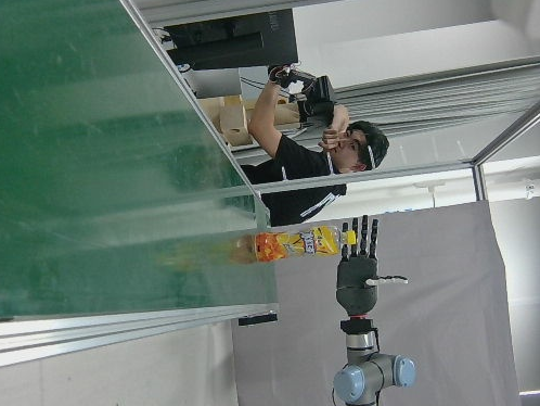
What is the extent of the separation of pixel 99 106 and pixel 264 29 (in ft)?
3.29

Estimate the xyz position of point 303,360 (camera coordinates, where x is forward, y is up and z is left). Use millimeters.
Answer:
(1640, -523, -110)

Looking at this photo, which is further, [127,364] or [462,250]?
[462,250]

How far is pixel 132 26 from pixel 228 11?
9.28 inches

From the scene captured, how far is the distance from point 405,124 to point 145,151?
9.286ft

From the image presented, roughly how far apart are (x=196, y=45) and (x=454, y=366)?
4.114 ft

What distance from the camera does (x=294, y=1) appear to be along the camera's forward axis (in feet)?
2.06

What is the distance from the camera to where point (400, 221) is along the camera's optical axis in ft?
5.58

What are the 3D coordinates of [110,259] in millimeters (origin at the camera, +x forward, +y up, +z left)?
(324, -37, 103)

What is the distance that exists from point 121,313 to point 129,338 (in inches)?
0.76

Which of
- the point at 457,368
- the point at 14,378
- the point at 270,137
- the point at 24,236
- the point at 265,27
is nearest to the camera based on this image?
the point at 24,236

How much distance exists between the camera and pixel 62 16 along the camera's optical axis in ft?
0.99

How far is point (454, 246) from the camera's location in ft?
5.46

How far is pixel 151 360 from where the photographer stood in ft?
3.05

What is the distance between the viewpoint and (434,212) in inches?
66.61

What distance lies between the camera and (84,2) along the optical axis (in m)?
0.34

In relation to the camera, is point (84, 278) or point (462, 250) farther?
point (462, 250)

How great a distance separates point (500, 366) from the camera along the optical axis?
1584 mm

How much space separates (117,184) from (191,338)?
0.92 meters

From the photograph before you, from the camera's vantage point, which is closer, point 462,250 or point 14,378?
point 14,378

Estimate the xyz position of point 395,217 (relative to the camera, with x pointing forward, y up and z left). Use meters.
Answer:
(1.705, -0.050, -0.429)

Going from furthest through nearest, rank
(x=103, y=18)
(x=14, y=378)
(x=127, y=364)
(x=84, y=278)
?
(x=127, y=364) → (x=14, y=378) → (x=103, y=18) → (x=84, y=278)

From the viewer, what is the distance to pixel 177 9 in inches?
24.88
